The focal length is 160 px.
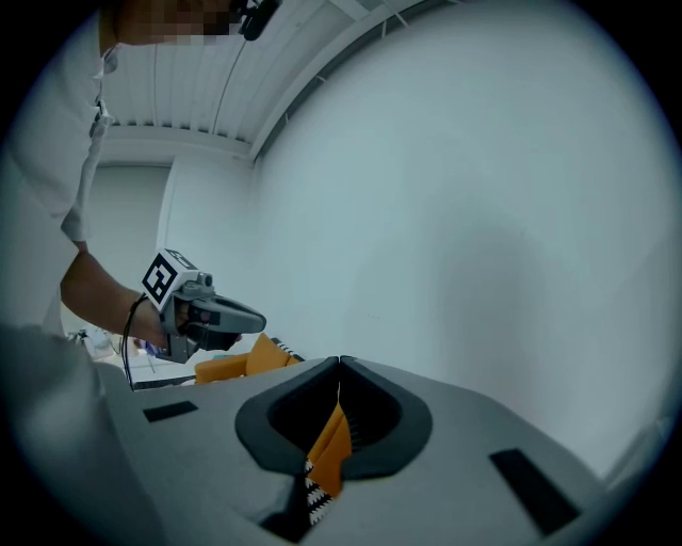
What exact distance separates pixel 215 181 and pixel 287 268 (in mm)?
1626

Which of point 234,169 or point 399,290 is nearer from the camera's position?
point 399,290

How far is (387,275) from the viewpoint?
1.814ft

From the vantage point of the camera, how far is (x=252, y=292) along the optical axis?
173.9 centimetres

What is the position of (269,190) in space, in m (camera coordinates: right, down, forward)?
(-0.728, -0.871, 1.431)

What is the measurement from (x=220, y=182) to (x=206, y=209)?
398mm

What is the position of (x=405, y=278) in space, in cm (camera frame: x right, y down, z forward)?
(21.0, 0.7, 50.4)

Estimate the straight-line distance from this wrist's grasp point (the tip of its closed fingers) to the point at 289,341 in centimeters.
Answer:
114.9

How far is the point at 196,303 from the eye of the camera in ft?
0.573

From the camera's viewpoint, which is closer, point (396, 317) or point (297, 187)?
point (396, 317)

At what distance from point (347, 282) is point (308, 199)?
58.4 cm

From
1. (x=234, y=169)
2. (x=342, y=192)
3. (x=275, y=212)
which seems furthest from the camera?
(x=234, y=169)

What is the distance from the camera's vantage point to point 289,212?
1.089m

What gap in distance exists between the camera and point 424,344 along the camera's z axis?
0.454 metres

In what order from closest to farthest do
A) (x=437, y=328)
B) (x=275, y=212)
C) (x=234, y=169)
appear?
1. (x=437, y=328)
2. (x=275, y=212)
3. (x=234, y=169)

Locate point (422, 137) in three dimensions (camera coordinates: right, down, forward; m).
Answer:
(0.282, -0.485, 0.419)

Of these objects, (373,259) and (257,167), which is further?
(257,167)

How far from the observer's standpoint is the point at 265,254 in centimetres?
141.0

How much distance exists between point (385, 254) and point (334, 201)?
398mm

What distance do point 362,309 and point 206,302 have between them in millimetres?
529

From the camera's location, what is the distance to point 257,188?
1715mm

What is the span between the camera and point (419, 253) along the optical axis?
0.469 metres

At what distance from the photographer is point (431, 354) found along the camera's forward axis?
43.7 cm

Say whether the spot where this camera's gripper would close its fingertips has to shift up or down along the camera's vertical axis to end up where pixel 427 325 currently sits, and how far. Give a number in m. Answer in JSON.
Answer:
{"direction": "down", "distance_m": 0.098}

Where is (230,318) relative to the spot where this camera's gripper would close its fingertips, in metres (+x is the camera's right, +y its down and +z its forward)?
(-0.144, 0.004, 0.085)

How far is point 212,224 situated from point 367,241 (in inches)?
72.21

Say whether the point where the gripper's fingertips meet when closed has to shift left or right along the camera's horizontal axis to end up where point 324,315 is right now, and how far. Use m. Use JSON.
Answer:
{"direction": "left", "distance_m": 0.079}
